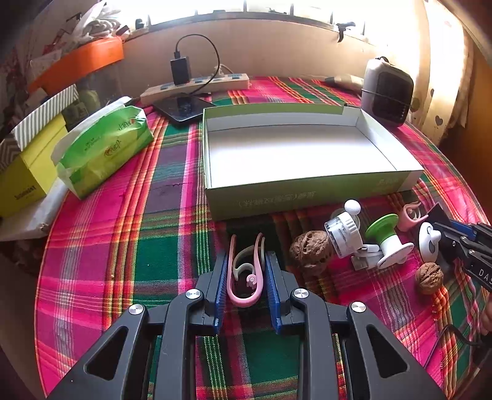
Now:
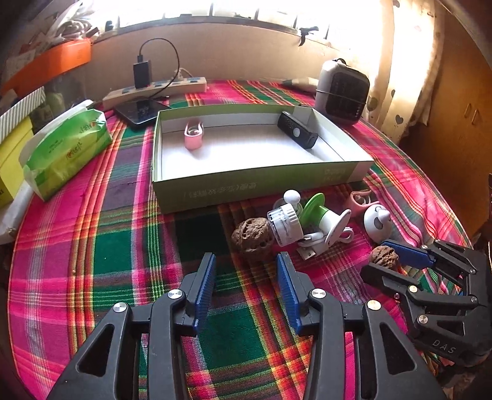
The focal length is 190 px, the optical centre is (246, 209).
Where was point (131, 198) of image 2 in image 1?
[177, 201]
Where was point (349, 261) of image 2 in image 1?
[398, 277]
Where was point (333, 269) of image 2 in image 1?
[383, 285]
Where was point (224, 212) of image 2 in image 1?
[279, 222]
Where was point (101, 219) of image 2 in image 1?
[144, 222]
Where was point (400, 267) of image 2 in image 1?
[442, 285]
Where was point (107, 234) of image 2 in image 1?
[151, 238]
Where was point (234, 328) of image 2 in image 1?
[283, 344]
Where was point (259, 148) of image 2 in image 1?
[311, 151]
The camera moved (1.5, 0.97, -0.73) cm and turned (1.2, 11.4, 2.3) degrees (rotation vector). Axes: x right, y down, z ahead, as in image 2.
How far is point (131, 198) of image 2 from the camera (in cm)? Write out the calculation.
In image 1: (177, 201)
Lens distortion: too large to triangulate
Depth ~ 15.5 cm
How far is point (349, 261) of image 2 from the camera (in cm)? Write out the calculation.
In image 1: (398, 277)
Lens distortion: too large to triangulate
Depth ~ 14.0 cm
